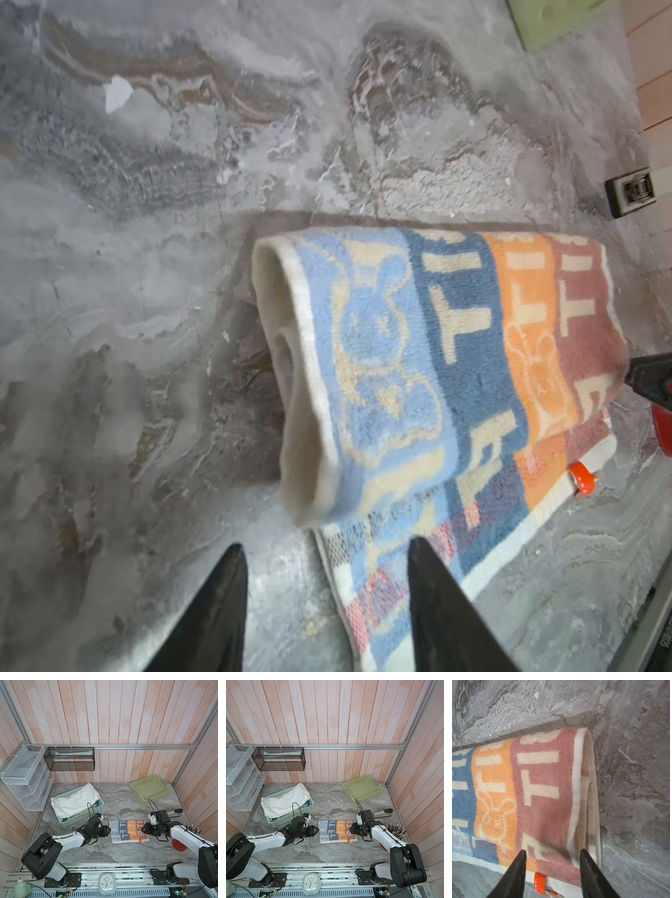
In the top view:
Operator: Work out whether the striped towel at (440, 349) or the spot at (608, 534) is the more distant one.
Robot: spot at (608, 534)
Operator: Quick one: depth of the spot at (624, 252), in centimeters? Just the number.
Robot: 39.4
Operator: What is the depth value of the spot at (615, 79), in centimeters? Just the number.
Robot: 44.9
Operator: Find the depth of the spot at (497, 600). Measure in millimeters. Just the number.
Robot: 202
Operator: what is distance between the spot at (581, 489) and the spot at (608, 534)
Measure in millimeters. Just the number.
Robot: 87
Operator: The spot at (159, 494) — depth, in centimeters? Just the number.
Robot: 11.1
